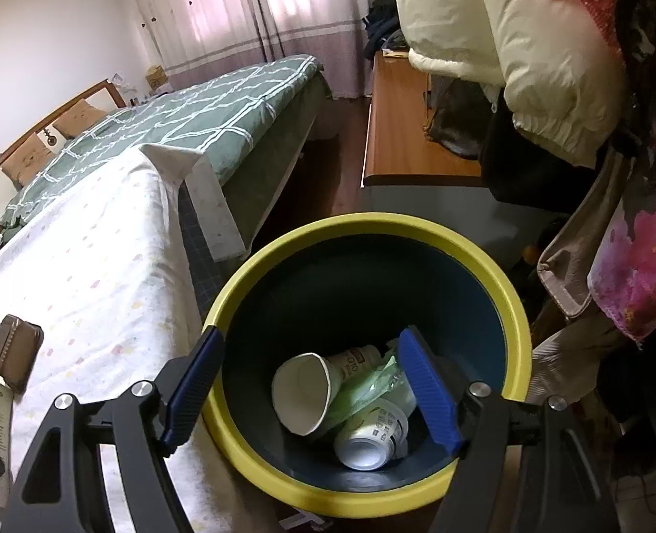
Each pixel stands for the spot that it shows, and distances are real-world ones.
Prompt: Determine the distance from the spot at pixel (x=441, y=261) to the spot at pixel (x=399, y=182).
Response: roughly 0.33 m

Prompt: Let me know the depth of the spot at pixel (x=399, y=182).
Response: roughly 0.53 m

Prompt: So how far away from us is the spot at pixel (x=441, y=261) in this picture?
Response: roughly 0.24 m

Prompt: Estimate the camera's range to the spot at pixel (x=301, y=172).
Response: roughly 1.82 m

